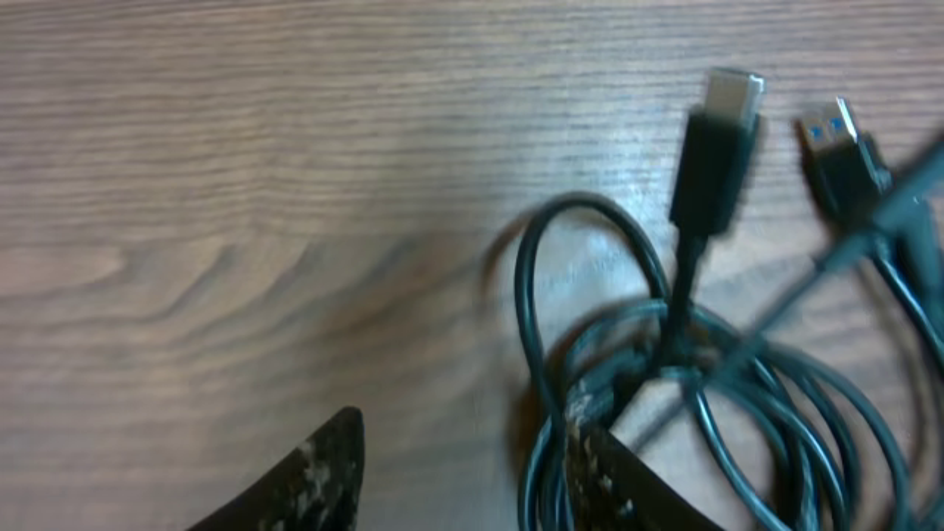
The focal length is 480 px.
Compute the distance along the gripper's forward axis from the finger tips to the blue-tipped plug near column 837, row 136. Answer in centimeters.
Something like 8.5 cm.

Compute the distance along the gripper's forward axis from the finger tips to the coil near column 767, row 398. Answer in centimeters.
Something like 4.6 cm.

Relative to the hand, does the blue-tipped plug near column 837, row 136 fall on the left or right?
My answer: right.

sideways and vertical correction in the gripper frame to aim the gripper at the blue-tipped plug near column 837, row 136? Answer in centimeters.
Go 11.8 cm right and 4.3 cm up.

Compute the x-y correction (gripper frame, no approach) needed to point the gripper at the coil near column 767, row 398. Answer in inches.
Shift 3.7 in right and 1.3 in down.

